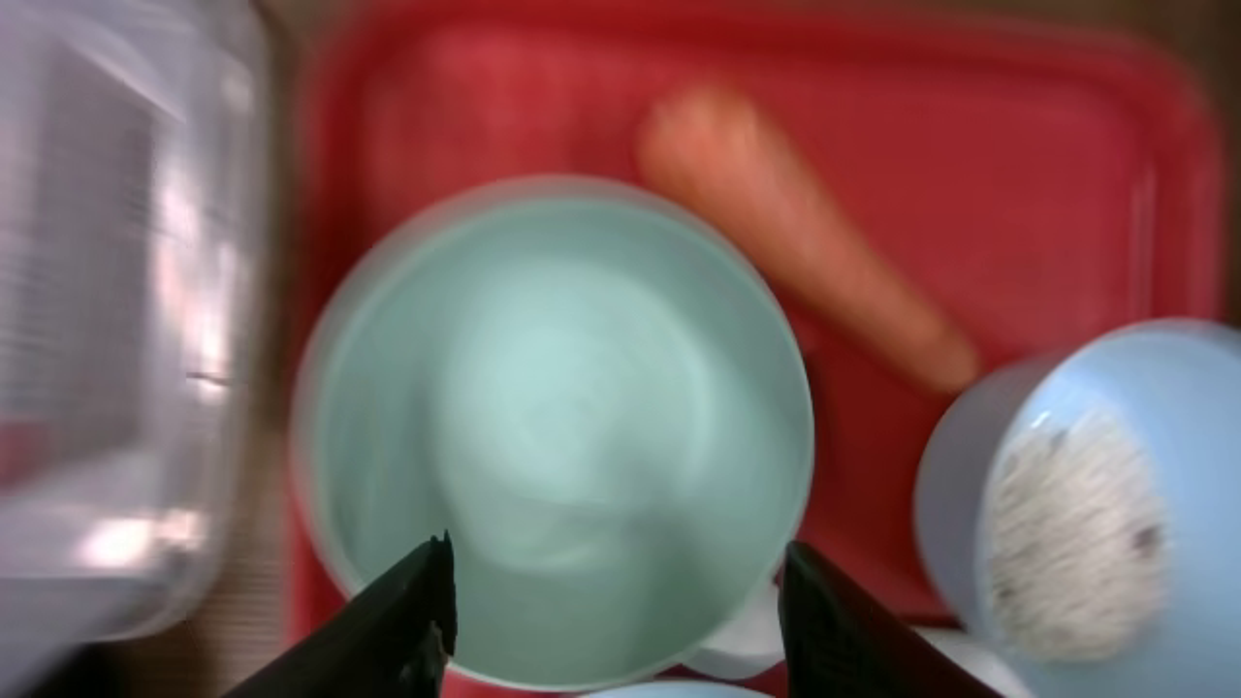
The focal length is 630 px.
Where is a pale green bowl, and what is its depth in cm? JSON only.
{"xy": [553, 400], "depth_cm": 19.3}
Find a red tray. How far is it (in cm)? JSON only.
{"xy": [1011, 144], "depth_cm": 22.0}
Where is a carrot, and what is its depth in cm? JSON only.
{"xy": [722, 163], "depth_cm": 16.8}
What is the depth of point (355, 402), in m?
0.149
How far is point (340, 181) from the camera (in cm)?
18.2
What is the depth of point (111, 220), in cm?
17.3
